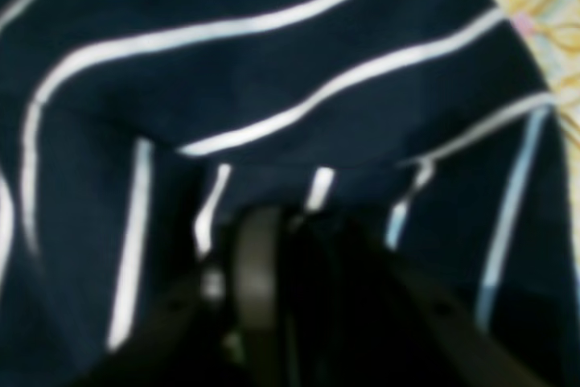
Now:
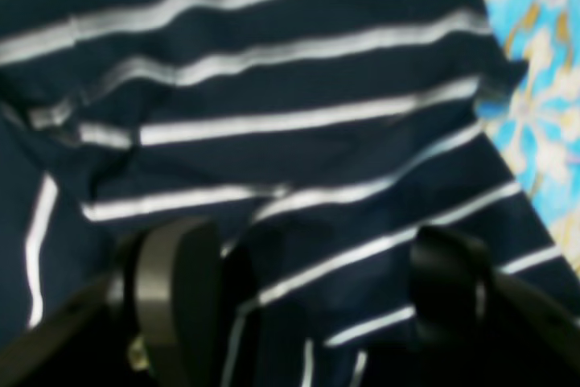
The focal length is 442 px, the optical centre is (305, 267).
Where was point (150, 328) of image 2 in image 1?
moved
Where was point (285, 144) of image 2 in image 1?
out of view
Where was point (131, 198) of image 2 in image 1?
out of view
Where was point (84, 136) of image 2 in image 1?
out of view
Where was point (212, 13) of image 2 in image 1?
out of view
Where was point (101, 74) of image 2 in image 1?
out of view
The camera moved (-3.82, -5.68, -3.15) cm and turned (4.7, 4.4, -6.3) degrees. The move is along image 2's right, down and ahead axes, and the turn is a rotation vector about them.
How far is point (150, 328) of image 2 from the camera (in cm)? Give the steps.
In image 1: it moved, so can't triangulate
Estimated depth ≈ 8.4 cm
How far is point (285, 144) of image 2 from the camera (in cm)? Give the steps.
In image 1: out of view, so can't triangulate
Estimated depth ≈ 16.0 cm
